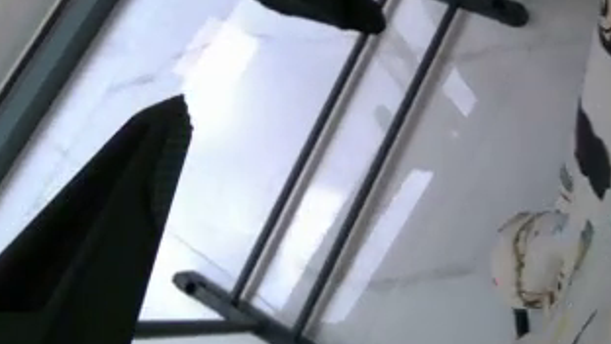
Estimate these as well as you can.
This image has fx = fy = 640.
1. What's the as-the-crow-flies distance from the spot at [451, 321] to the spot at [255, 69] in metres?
0.64
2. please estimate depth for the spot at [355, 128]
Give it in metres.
1.23
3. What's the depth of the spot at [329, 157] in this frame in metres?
1.23
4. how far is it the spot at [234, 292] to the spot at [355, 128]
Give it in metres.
0.39
